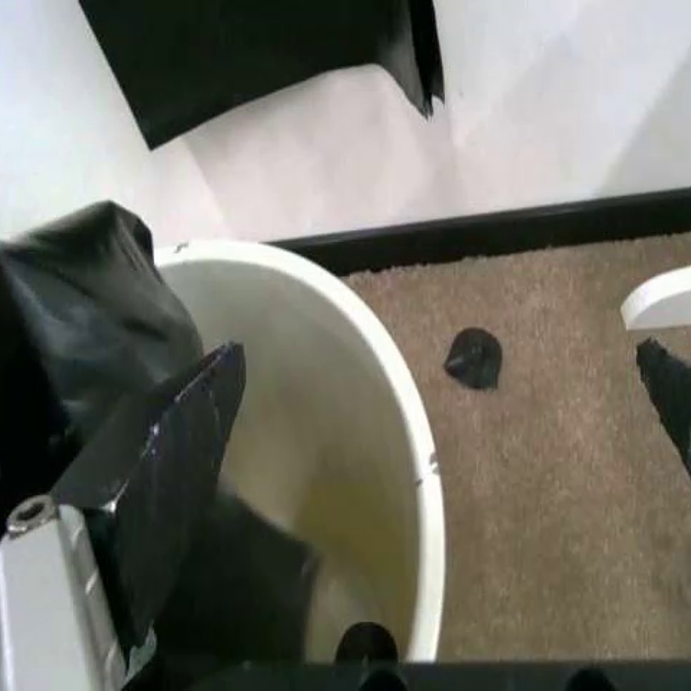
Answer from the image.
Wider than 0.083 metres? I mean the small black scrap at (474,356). nope
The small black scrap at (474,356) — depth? ~0.547 metres
